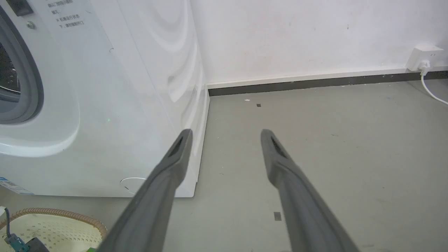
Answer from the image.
Is the camera more than 100 millimetres away from the washing machine at x=98, y=105? Answer yes or no.
yes
What's the distance from my viewpoint to the spot at x=214, y=160? Roughly is fine.
576 millimetres
What's the z-distance of the spot at x=250, y=234 from the camera? Roughly is fine.
408 millimetres
Give the depth of the spot at x=143, y=82 relative to the camera. Roughly is fine.
251 millimetres
So how far is the spot at x=214, y=160 from the washing machine at x=98, y=105? Roughly is fine.
391 millimetres
is the spot at x=194, y=102 behind the spot at x=235, y=73 depth-wise
Answer yes or no.
no
